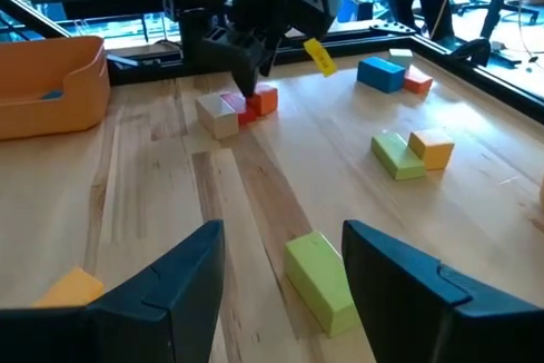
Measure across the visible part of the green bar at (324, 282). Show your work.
True span ≈ 6.5 cm
Edge pixels: (295, 238), (353, 325)
Span in pixels = sqrt((353 - 295)^2 + (325 - 238)^2) = 105 px
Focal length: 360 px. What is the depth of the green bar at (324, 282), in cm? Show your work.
Distance from the camera = focal length * true span / span in pixels = 360 * 6.5 / 105 = 22.3 cm
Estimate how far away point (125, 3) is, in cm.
85.4
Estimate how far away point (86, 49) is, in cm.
49.0
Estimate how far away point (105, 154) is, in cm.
40.1
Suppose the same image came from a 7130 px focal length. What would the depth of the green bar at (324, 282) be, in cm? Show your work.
Distance from the camera = focal length * true span / span in pixels = 7130 * 6.5 / 105 = 441.4 cm
